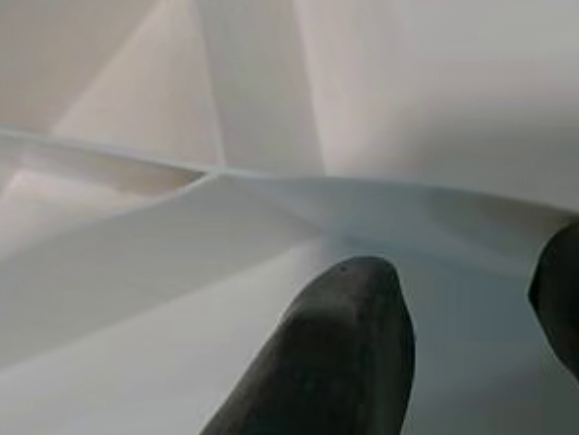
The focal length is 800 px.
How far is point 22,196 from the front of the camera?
18.9cm

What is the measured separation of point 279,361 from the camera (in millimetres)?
73

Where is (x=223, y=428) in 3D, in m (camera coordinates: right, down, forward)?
(-0.005, 0.017, 0.069)

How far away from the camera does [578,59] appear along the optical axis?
0.421 ft

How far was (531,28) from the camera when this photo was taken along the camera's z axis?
0.445ft

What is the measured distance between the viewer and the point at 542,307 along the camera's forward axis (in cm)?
9.4

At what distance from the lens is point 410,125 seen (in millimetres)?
144

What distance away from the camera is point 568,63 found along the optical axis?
5.08 inches

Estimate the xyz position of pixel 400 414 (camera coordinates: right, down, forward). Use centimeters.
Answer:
(1.2, 2.2, 8.8)

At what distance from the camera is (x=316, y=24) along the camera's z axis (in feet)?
0.560

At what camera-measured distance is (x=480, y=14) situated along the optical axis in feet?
0.470
